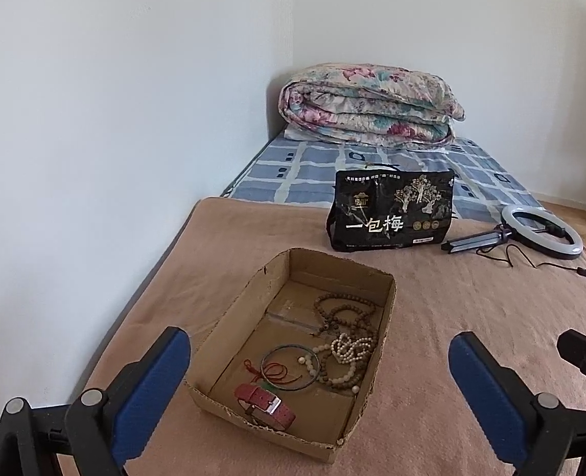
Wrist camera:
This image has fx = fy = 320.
Let me know the depth of pixel 328,17.
=> 132.5cm
Work out how far pixel 73,162 is from the camera's viewpoint.
=> 31.3cm
Using depth, how far is pixel 310,435 from pixel 225,283?
=> 28.0cm
Pixel 474,3 — depth?
=> 111.2cm
